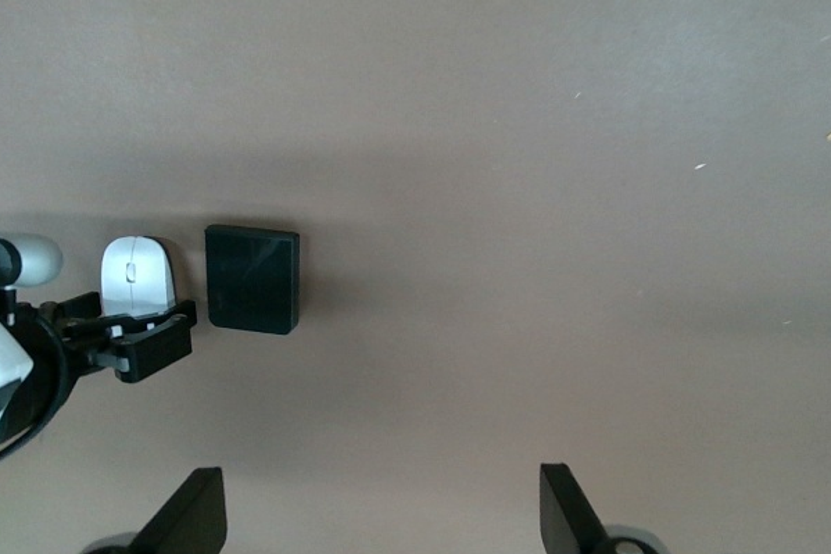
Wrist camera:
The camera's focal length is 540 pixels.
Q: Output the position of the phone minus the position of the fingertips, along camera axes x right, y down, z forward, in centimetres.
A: [-11.5, -6.0, 25.4]
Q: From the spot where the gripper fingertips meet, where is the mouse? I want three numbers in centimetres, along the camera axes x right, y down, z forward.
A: [-20.7, -6.6, 25.3]
